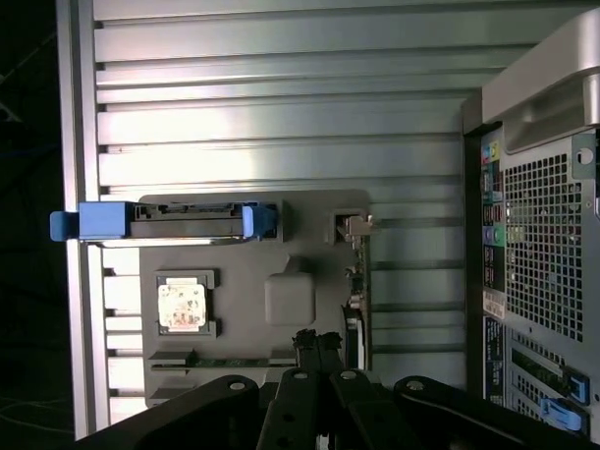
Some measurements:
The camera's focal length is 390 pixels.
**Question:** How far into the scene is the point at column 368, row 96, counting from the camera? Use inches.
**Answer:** Around 14.2 inches.

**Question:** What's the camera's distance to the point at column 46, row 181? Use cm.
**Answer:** Around 121.0 centimetres.

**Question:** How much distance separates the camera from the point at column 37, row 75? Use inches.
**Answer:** Around 48.1 inches.

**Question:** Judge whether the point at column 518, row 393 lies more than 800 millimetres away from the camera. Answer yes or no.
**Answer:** No.

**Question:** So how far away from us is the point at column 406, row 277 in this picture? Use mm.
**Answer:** Around 363 millimetres.

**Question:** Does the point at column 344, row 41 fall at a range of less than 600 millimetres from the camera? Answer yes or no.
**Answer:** Yes.

